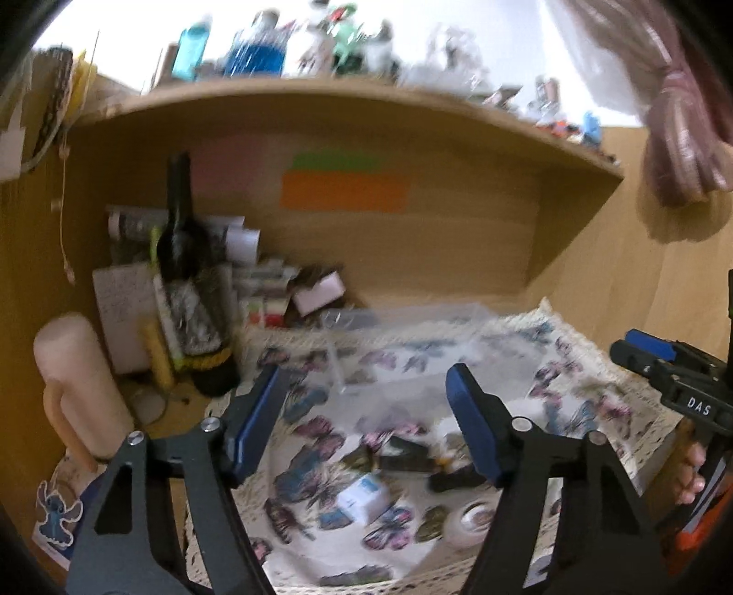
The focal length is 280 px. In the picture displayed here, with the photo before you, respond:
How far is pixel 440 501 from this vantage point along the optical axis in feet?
0.651

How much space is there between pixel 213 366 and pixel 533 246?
2.110ft

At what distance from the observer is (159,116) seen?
188 millimetres

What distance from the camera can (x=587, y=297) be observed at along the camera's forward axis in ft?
1.320

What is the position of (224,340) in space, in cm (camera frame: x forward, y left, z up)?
(29.8, 16.7, -5.2)

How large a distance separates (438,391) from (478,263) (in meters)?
0.341

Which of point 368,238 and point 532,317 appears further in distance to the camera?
point 532,317

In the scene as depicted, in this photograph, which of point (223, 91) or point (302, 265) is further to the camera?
point (302, 265)

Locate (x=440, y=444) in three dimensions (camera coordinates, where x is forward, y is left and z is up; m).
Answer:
(0.265, -0.080, -0.159)

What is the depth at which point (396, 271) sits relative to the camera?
507 millimetres

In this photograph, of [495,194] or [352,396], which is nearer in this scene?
[352,396]

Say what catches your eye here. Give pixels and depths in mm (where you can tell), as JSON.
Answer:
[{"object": "wooden shelf", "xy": [348, 96], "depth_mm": 205}, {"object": "white-blue box", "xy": [363, 496], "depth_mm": 176}, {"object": "dark wine bottle", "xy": [193, 283], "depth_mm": 249}, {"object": "white tape roll", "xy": [467, 521], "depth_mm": 154}, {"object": "pink flask", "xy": [78, 389]}]

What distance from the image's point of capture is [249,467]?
0.064 m

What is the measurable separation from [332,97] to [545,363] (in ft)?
1.608

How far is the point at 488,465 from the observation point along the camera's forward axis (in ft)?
0.206

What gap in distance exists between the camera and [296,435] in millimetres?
264

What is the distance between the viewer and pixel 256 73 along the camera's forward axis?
0.194 m

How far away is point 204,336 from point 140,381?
6.61 inches
